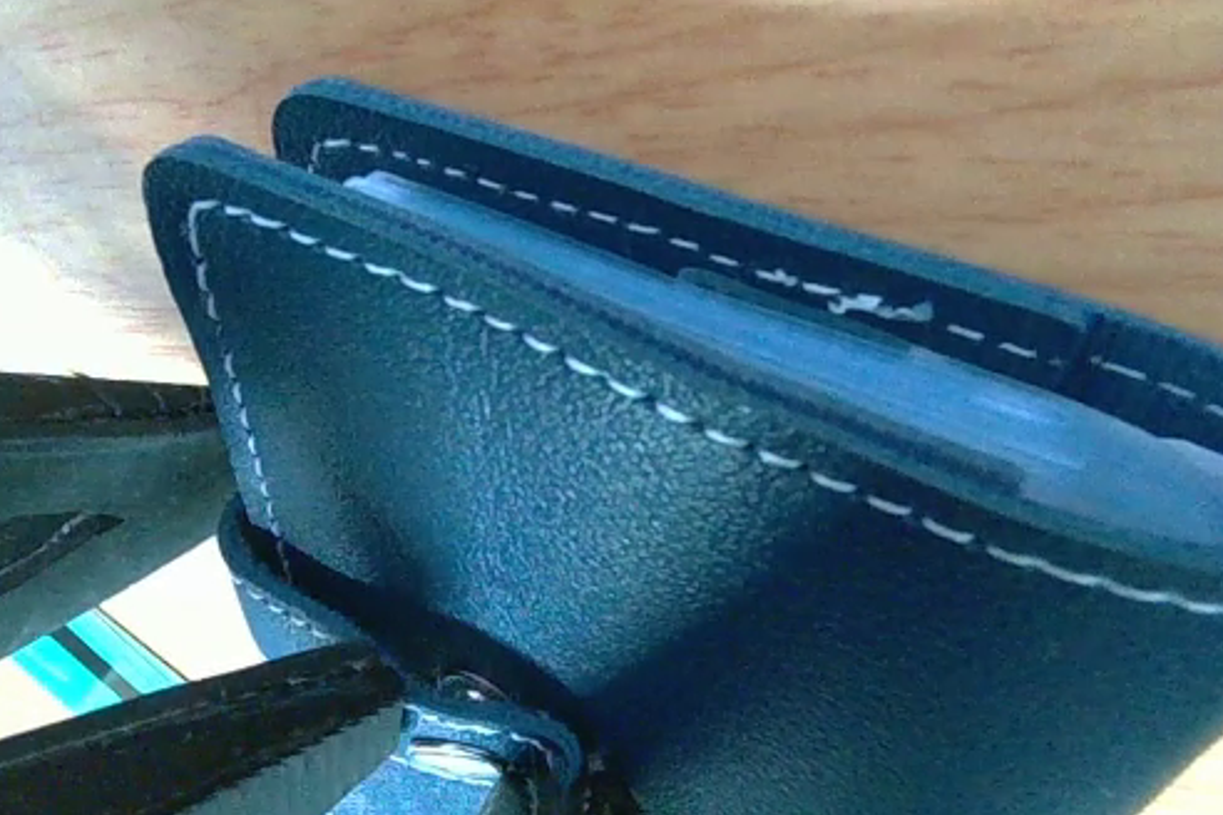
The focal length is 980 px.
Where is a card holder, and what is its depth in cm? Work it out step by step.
Position in the image: (883, 679)
Edges: (275, 130), (1152, 791)
Size in pixels = √((1152 − 275)² + (791 − 130)²) = 1098 px
Actual size ≈ 7.6 cm
Distance = focal length × actual size / size in pixels = 980 × 7.6 / 1098 = 6.8 cm
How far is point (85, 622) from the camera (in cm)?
18.0
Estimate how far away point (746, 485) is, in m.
0.059
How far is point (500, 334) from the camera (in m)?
0.062
